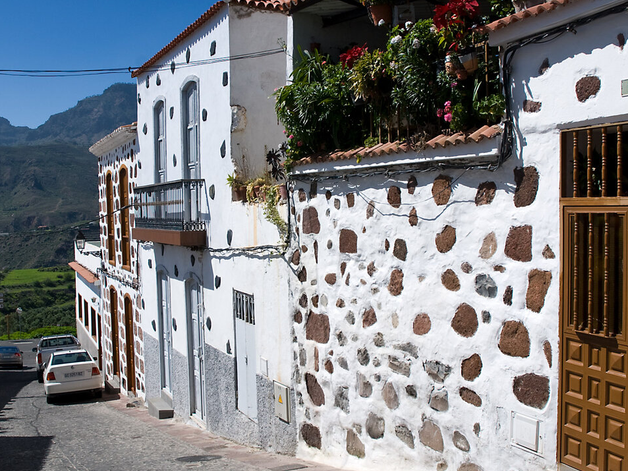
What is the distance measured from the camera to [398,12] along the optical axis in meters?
6.38

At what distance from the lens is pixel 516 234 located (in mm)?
4594

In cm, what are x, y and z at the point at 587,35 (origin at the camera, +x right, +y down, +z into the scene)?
(171, -125, 413)

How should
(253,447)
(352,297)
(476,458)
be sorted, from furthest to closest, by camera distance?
1. (253,447)
2. (352,297)
3. (476,458)

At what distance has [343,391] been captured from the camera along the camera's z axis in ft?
21.2

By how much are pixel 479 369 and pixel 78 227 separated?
19275mm

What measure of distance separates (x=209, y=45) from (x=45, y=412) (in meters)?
9.01

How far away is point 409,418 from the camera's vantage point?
5577mm

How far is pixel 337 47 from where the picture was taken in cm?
833

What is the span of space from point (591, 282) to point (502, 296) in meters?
0.66

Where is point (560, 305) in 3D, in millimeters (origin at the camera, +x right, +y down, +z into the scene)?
(1614, 462, 4349)

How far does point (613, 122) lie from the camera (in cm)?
404

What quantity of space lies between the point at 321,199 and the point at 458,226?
2014mm

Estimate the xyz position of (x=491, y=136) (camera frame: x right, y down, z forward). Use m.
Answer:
(1.27, -0.71, 4.69)

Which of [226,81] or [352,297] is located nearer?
[352,297]

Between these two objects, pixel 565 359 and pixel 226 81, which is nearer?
pixel 565 359

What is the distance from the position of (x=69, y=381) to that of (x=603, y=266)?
1362cm

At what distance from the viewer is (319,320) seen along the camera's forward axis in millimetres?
6767

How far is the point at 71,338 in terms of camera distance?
78.1 feet

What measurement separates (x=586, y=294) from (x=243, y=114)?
5.63m

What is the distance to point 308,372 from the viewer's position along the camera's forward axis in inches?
275

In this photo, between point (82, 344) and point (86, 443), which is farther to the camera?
point (82, 344)

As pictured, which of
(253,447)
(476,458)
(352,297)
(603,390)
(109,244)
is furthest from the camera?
(109,244)
